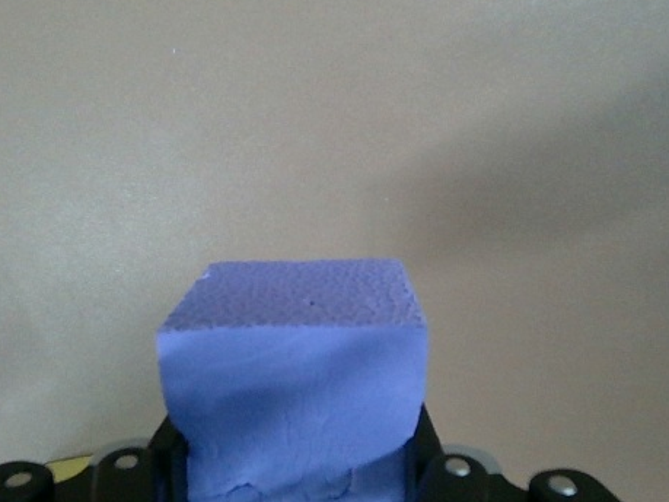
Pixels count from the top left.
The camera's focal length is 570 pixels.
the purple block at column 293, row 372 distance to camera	5.1 in
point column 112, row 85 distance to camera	12.3 in
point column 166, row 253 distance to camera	13.1 in
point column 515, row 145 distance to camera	12.0 in
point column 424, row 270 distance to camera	12.7 in
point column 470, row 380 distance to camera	13.2 in
